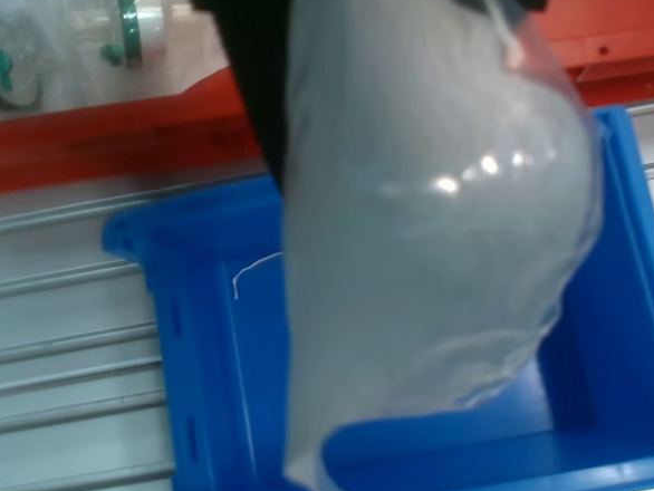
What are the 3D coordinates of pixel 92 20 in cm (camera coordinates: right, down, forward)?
(-13.5, -13.0, 39.6)

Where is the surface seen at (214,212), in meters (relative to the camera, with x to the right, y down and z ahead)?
(-0.048, -0.014, 0.295)

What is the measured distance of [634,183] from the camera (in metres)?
0.28

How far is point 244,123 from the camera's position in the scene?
35.7 centimetres

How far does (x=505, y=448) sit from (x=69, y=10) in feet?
1.13

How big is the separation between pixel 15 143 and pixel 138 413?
0.17 metres

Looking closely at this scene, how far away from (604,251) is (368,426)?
162mm

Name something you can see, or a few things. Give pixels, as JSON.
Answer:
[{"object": "packet", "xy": [429, 233]}]

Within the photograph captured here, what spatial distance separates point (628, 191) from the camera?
27.8cm

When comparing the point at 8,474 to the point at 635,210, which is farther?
the point at 8,474

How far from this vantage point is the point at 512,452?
0.34 meters

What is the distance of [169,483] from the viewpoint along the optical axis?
15.45 inches

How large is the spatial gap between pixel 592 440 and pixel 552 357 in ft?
0.19

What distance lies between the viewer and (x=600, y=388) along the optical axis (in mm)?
355

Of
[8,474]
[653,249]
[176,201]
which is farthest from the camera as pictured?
[8,474]

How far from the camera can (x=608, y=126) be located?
0.928 ft

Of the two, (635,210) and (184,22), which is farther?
(184,22)

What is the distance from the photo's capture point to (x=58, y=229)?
0.42m
